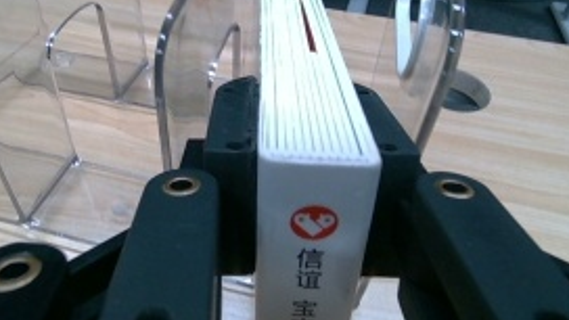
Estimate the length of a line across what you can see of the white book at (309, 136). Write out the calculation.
Actual size ~ 1.9 cm
Endpoints: (258, 136), (373, 136)
Size in the image = 373 - 258 = 115 px
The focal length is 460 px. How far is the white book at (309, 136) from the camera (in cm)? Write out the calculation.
Depth = focal length * actual size / size in the image = 460 * 1.9 / 115 = 7.6 cm
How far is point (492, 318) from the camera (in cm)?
5.0
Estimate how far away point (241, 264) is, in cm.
8.4
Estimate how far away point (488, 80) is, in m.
0.325
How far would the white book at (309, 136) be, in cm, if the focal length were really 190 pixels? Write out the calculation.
Depth = focal length * actual size / size in the image = 190 * 1.9 / 115 = 3.1 cm
